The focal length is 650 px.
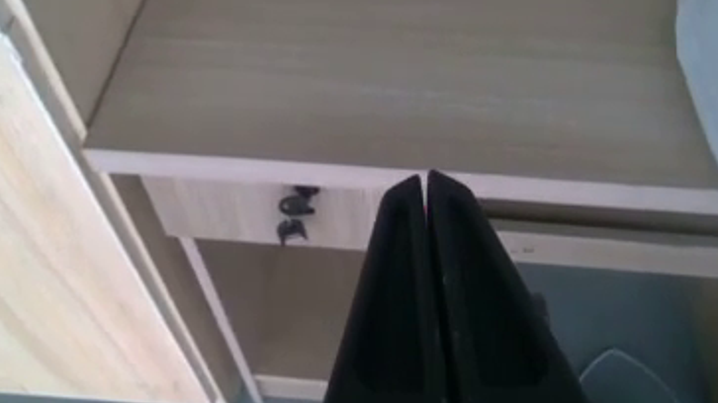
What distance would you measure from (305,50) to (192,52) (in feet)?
0.333

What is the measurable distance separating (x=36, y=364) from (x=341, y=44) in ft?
2.266

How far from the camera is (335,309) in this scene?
1125mm

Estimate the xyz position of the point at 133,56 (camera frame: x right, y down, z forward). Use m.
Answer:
(-0.203, -0.131, 0.587)

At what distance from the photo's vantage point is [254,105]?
0.550 meters

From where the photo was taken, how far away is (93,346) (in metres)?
0.870

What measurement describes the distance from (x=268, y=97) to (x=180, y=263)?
0.296m

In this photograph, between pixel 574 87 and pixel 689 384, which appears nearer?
pixel 574 87

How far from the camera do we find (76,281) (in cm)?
71.7

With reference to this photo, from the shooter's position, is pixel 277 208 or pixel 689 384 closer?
pixel 277 208

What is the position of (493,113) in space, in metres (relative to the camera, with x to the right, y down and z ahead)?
(0.112, -0.073, 0.544)

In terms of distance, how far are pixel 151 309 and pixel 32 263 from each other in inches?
5.56

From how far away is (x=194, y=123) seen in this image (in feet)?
1.769

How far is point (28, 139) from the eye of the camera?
524 millimetres

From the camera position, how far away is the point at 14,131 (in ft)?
1.691

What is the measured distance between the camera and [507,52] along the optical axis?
1.927 ft

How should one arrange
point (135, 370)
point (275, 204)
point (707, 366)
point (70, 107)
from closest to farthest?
point (70, 107), point (275, 204), point (135, 370), point (707, 366)

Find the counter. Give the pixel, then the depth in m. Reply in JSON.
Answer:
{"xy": [380, 36], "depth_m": 0.600}
